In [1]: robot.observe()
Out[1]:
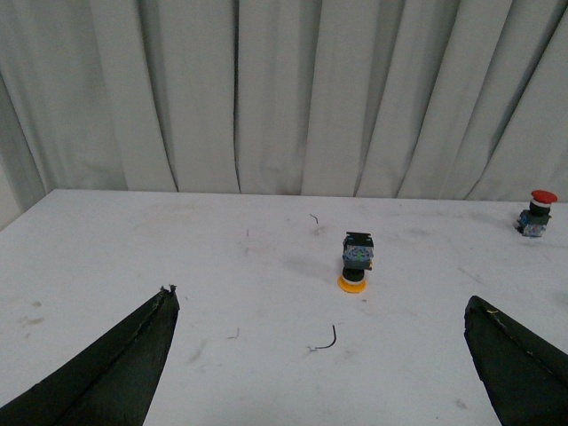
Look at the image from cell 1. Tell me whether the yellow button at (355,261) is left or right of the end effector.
right
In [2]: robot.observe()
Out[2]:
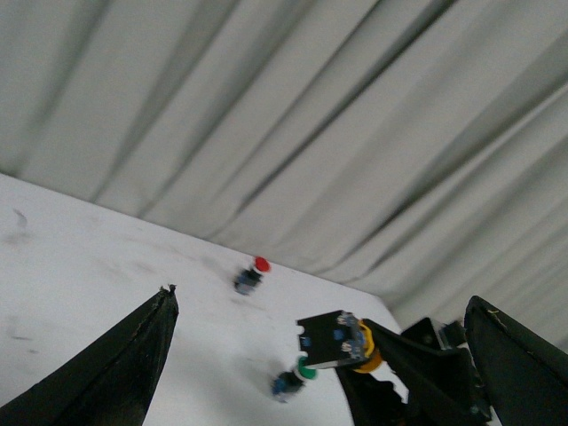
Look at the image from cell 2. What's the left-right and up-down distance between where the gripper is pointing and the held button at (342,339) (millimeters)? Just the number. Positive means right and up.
+29, -118
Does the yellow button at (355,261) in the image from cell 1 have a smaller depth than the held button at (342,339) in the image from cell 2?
No
